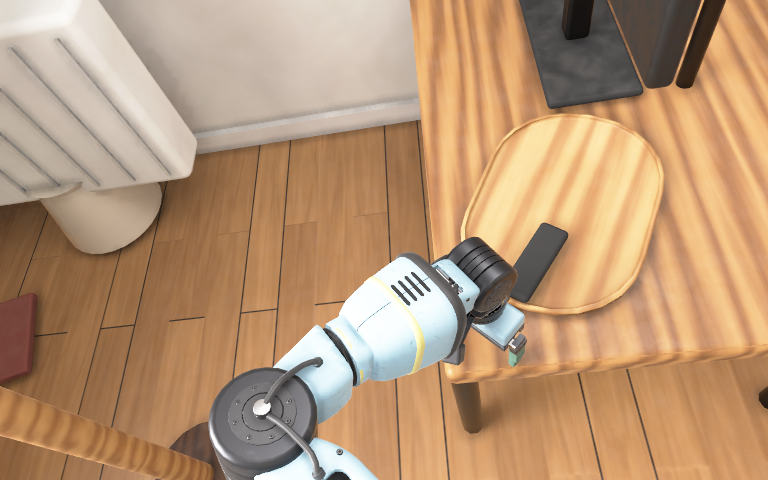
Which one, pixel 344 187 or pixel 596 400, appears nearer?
pixel 596 400

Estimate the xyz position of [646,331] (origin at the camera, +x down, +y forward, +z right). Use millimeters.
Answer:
(137, 811, 393)

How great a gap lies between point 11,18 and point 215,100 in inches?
30.31

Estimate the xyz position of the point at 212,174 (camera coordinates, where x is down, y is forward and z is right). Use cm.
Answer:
(-26.5, 218.9, -69.4)

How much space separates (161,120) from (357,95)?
28.45 inches

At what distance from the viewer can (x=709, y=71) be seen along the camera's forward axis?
1.043 metres

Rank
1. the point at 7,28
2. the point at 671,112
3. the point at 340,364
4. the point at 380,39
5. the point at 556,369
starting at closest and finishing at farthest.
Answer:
the point at 340,364 < the point at 556,369 < the point at 671,112 < the point at 7,28 < the point at 380,39

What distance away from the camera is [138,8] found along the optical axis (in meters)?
1.717

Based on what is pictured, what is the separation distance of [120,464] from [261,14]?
4.451ft

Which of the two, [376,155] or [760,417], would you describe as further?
[376,155]

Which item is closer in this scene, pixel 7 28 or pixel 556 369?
pixel 556 369

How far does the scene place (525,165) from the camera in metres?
0.998

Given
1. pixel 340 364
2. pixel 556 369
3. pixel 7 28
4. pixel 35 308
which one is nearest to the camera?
pixel 340 364

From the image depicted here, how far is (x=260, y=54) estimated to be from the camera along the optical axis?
1.883 m

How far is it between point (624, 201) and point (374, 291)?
0.557m

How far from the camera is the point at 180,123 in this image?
5.899 ft

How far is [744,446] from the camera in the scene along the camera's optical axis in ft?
4.461

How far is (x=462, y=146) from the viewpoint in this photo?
1059mm

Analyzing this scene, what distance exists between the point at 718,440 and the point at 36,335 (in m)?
2.174

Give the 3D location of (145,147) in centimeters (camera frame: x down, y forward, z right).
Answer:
(-28.7, 168.0, -74.0)

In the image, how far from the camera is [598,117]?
101.6 centimetres

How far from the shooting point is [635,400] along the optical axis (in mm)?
1462

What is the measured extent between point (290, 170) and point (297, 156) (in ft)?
0.234
